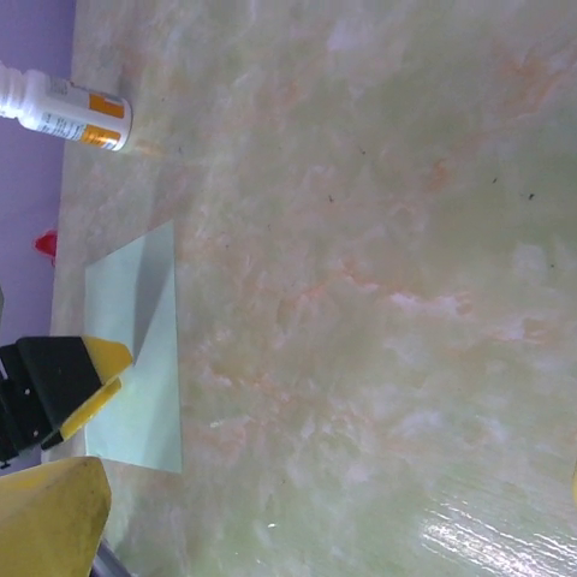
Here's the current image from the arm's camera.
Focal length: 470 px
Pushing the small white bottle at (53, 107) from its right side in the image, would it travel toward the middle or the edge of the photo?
The edge.
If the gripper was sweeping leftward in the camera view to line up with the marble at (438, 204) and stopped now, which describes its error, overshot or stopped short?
Overshot.
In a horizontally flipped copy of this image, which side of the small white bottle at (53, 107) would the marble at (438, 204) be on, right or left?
Left.
